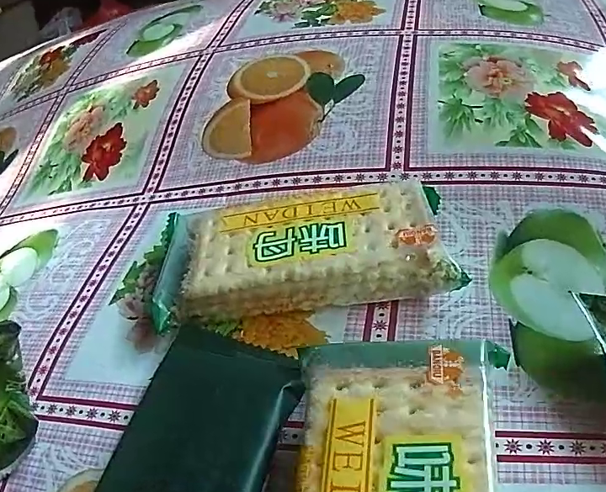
What depth would a depth sensor at the camera report for the spot at pixel (464,162) (cm)? Round it.
Answer:
21 centimeters
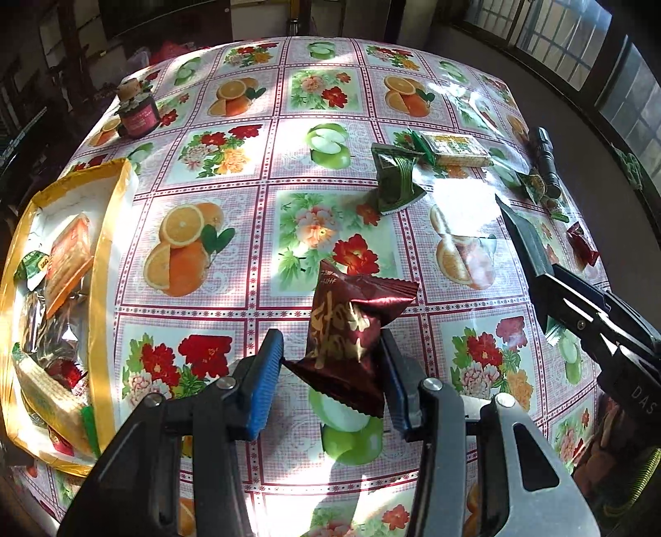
What depth would a depth sensor at the camera report for the spot at pixel (233,119) (cm)? Round it.
Answer:
26 centimeters
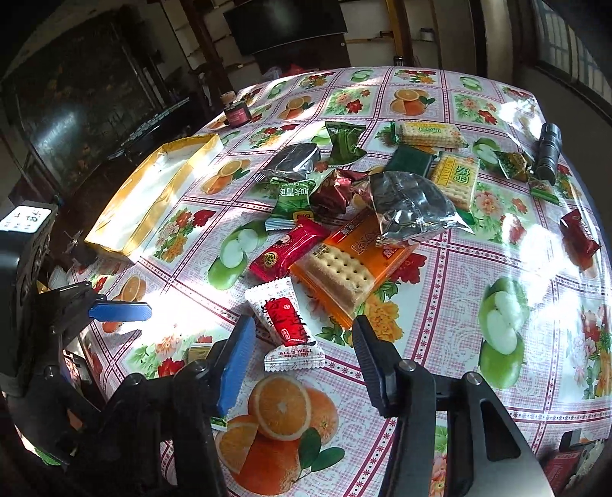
What depth would a depth sensor at the camera report for the spot at pixel (290,460) (cm)? Round it.
Answer:
11 centimeters
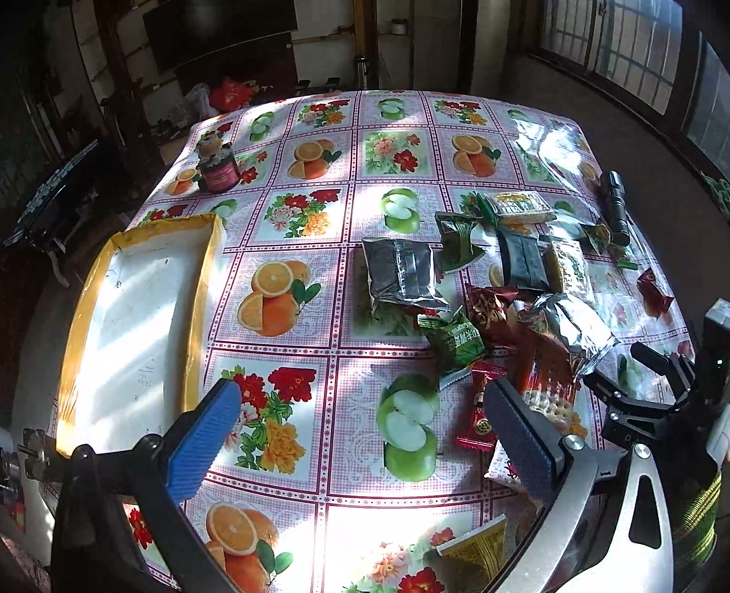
What depth would a depth sensor at the camera report for the spot at pixel (465,259) (cm)? Round it.
Answer:
28 centimeters
